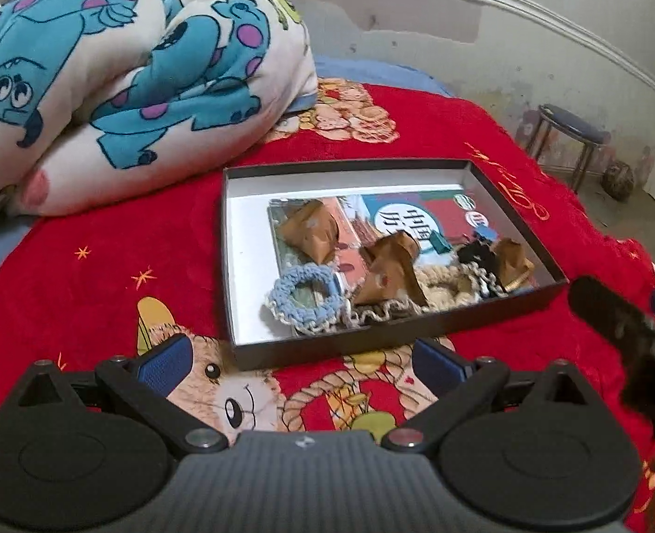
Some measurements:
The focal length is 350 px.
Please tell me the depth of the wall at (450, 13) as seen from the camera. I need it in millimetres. 945 mm
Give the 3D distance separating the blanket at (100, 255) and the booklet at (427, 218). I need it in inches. 14.1 in
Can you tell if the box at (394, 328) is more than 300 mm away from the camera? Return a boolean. False
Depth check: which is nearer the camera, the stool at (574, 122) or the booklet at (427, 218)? The booklet
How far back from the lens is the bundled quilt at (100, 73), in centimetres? 29.2 cm
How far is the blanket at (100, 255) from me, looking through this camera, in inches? 11.9 in
